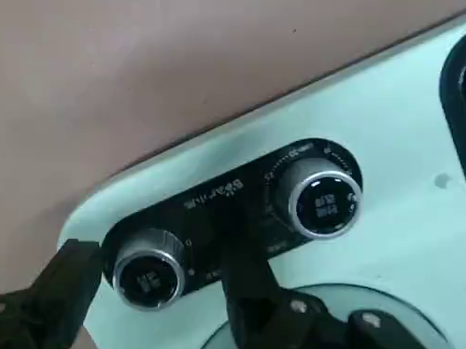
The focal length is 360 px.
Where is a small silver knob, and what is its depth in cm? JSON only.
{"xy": [149, 275], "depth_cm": 16.2}
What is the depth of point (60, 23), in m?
0.206
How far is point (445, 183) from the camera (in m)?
0.173
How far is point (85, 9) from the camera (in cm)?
20.5
